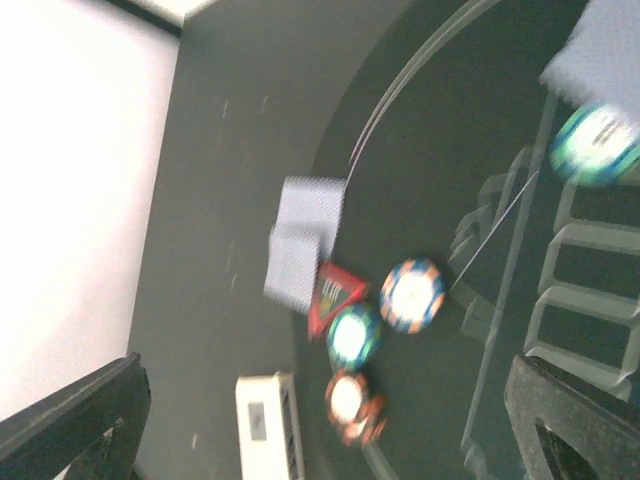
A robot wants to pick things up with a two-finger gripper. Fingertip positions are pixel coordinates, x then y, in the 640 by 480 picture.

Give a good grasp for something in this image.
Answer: [[417, 346], [418, 247]]

